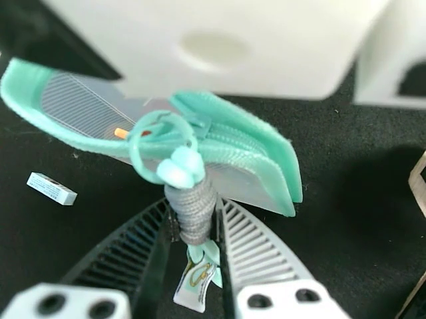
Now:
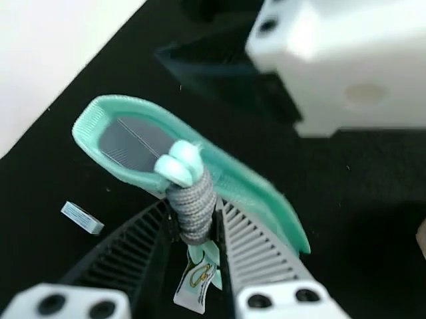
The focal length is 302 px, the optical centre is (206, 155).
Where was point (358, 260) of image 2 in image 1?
[347, 210]
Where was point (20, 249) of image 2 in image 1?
out of view
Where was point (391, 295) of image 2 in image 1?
[381, 243]
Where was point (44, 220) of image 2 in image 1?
[10, 193]
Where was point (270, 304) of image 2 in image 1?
on the gripper
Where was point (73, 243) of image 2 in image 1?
[46, 216]
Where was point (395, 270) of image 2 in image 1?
[386, 218]
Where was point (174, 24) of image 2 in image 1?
out of view
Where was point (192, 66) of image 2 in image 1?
moved
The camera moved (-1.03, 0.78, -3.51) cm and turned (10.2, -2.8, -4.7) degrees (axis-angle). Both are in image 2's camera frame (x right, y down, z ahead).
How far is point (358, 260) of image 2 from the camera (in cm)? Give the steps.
Match in image 1: (347, 210)
Lens distortion: small
Without the rotation = (347, 210) rotated by (-10.2, 2.8, 4.7) degrees = (366, 283)
Disparity in y = 283 - 260 = 23 px
Pixels from centre = 283 - 155 = 128 px
Depth = (focal length * move down - pixels from centre * move ahead) / disparity = (302 * 0.78 - 128 * (-3.51)) / 23 = (235.56 - (-449.28)) / 23 = 684.84 / 23 = 29.8 cm
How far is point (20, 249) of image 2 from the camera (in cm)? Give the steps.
Match in image 1: out of view, so can't triangulate
Estimated depth ~ 39.8 cm
